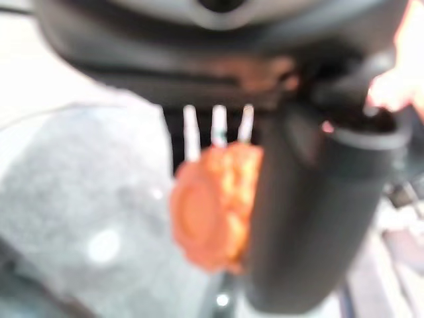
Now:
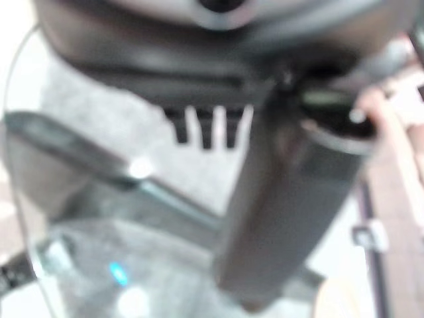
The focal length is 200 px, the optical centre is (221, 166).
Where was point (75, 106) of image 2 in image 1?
[35, 182]
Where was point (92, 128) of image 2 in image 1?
[42, 207]
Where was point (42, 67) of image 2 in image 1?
[19, 143]
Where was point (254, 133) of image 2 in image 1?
on the gripper
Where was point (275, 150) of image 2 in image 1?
on the gripper
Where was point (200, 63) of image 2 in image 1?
on the gripper
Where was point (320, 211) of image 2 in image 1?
on the gripper
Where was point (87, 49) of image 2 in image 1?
on the gripper
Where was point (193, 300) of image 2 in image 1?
out of view
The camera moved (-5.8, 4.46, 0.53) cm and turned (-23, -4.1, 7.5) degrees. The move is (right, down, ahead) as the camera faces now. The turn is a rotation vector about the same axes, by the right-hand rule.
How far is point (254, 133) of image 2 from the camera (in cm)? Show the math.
In image 1: it moves with the camera, so can't triangulate
Depth: about 5.9 cm
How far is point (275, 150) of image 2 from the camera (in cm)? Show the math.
In image 1: it moves with the camera, so can't triangulate
Depth: about 4.8 cm
